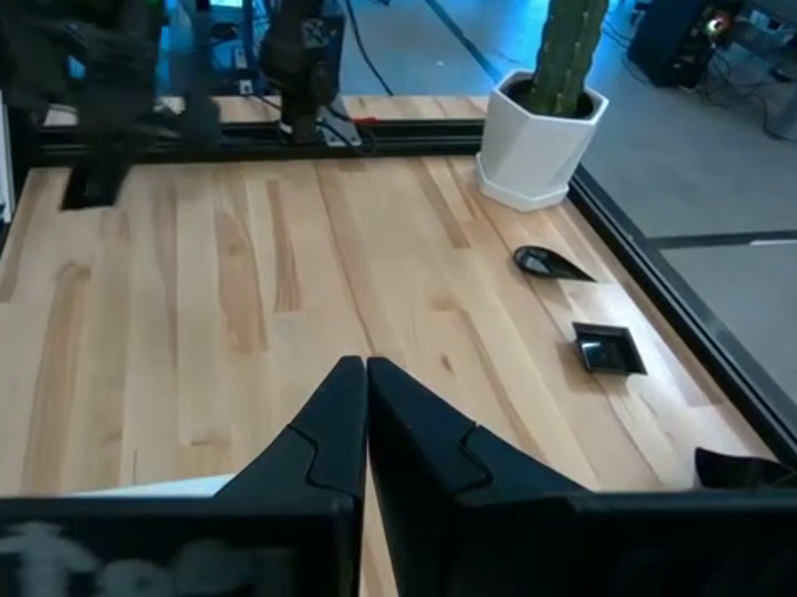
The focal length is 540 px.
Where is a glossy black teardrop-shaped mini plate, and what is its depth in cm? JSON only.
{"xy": [537, 260], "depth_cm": 64.9}
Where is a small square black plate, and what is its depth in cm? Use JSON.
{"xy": [604, 341], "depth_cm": 56.6}
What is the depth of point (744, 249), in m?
2.21
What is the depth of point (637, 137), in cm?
282.9
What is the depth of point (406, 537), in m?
0.08
